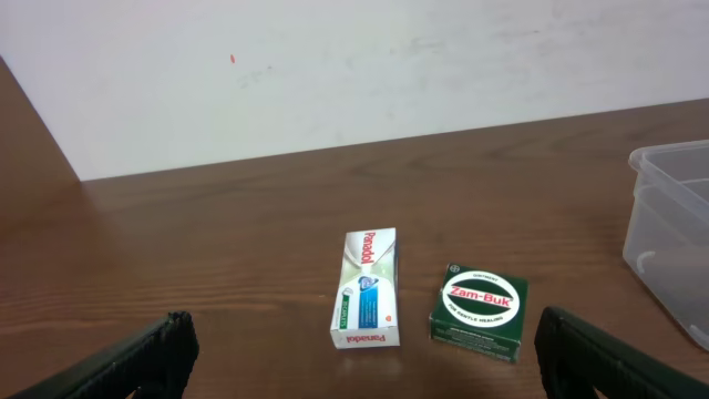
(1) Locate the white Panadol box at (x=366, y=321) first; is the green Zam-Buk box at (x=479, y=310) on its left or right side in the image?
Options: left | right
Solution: right
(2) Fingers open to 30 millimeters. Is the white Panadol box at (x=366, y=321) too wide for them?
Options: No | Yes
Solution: Yes
